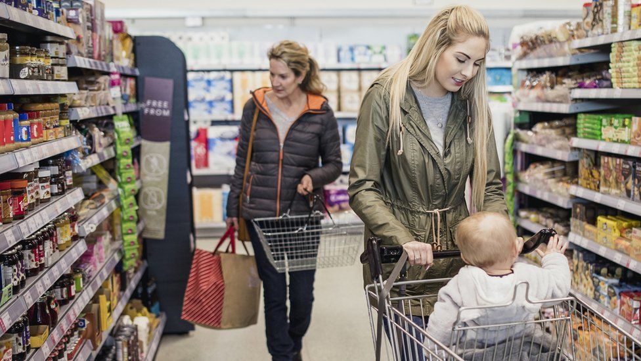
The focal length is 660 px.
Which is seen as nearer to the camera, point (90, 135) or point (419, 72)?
point (419, 72)

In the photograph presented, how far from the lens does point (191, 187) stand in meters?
4.42

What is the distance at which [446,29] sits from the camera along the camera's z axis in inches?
81.0

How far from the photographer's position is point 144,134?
4223mm

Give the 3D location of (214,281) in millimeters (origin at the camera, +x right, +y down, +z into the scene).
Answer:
(-578, 547, 3600)

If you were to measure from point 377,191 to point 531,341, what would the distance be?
0.66 m

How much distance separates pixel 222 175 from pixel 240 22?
72.6 inches

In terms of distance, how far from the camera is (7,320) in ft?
6.42

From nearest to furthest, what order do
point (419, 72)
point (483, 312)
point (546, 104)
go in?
point (483, 312), point (419, 72), point (546, 104)

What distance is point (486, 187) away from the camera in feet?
7.52

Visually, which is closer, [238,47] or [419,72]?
[419,72]

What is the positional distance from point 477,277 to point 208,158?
5.84 metres

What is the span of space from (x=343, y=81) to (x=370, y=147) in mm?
5280

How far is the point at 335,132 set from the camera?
354 cm

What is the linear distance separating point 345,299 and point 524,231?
58.6 inches

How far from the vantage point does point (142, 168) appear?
4.23m

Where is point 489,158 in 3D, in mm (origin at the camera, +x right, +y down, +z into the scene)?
(585, -75, 2285)

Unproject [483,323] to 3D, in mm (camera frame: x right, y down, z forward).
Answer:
(438, 386, 1783)

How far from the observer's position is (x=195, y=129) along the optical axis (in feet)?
24.0

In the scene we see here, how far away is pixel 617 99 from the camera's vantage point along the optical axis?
425 centimetres

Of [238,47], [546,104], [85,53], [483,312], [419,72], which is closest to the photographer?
[483,312]

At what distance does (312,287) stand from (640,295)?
1.72 metres
